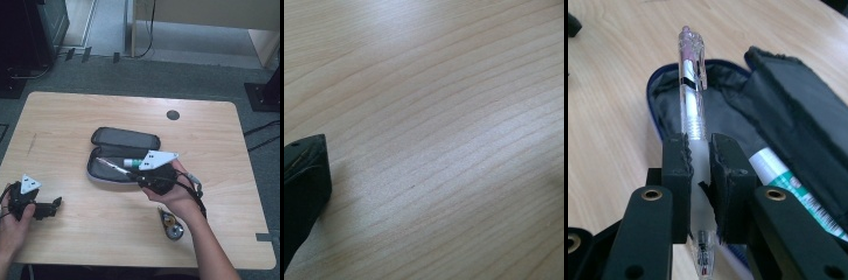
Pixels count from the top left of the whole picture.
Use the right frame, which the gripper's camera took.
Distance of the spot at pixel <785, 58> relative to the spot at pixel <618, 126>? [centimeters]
20.9 cm
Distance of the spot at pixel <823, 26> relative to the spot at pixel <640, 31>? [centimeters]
27.7 cm
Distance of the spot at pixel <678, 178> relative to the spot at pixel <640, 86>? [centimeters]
22.7 cm
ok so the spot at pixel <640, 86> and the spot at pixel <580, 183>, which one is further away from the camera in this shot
The spot at pixel <640, 86>
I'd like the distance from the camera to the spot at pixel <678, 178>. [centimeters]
7.4 cm
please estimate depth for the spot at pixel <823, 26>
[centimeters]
40.8 cm
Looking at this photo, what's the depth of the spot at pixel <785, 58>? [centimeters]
31.2 cm
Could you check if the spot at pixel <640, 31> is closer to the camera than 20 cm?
No
